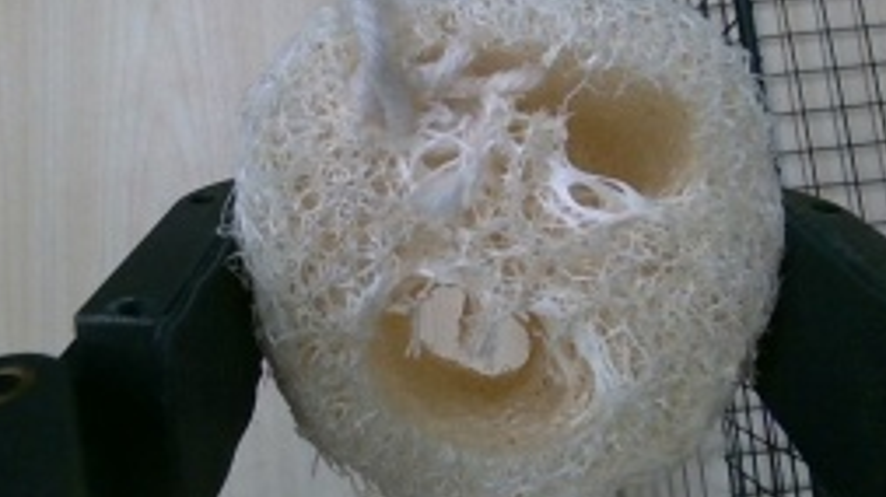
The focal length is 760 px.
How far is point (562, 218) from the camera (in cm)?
7.7
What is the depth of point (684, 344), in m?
0.076
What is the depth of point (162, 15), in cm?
27.2
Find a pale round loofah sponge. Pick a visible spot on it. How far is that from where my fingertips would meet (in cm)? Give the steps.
Where the fingertips would meet: at (486, 215), depth ≈ 11.2 cm
Pale round loofah sponge: at (506, 215), depth ≈ 7.7 cm
Ahead = object depth − fingertip depth = 7.7 − 11.2 = -3.5 cm
Right of the fingertips ≈ -0.1 cm
Down from the fingertips ≈ -0.2 cm
Distance = √(ahead² + right² + down²) = √((-3.5)² + (-0.1)² + (-0.2)²) = 3.5 cm
